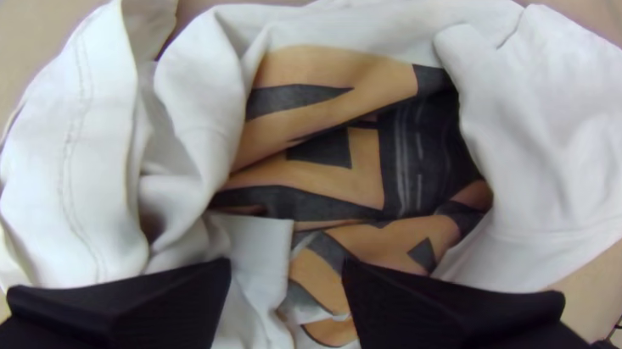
Depth to point column 446, row 106, please.
a. 3 inches
b. 6 inches
b
Which would the camera see as farther away: point column 49, row 122 or point column 263, row 13?
a. point column 49, row 122
b. point column 263, row 13
b
Please determine how far apart point column 327, row 108 and point column 337, row 238 are.
a. 1 inch
b. 2 inches
b
Which of these is closer to the viewer: point column 396, row 278 or point column 327, row 108?
a. point column 396, row 278
b. point column 327, row 108
a
Give me the depth of point column 275, row 149.
a. 5 inches
b. 3 inches
a
Report the depth value at point column 337, row 238.
a. 5 inches
b. 3 inches
c. 7 inches
d. 10 inches
a
Distance, point column 263, row 13 to point column 446, row 106?
a. 3 inches
b. 2 inches
c. 4 inches
c
